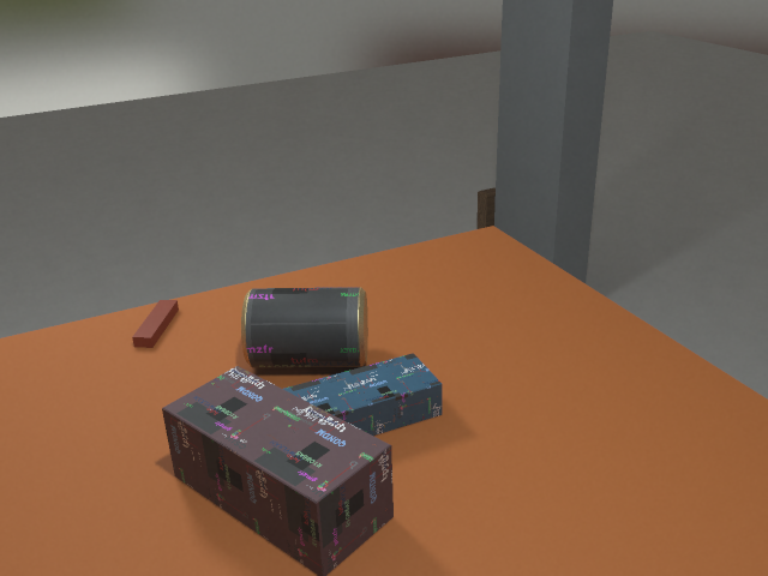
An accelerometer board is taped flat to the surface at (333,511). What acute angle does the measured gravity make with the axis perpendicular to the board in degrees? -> 90
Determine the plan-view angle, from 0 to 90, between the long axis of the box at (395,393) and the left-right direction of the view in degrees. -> 25
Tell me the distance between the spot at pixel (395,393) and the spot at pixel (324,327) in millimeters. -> 97
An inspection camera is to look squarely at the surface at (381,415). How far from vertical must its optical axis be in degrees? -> 90
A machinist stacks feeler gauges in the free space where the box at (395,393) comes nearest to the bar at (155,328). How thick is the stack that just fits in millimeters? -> 190
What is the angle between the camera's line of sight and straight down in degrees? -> 62
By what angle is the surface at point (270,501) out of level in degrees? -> 90
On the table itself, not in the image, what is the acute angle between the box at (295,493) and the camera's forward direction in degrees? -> 49
